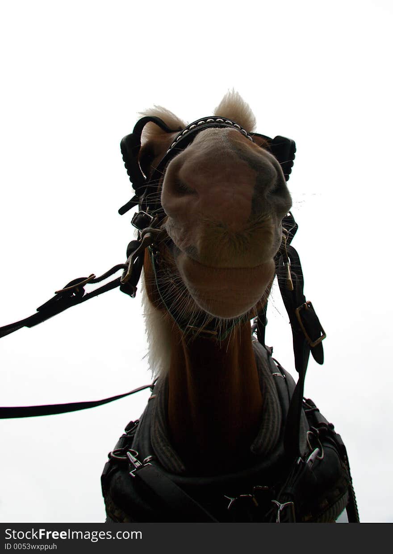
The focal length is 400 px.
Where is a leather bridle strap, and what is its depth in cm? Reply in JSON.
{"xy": [301, 341], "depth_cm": 101.9}
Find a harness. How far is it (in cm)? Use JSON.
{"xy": [234, 489], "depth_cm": 91.7}
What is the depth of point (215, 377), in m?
0.942
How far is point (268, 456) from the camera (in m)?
0.952
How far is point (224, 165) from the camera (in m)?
0.668
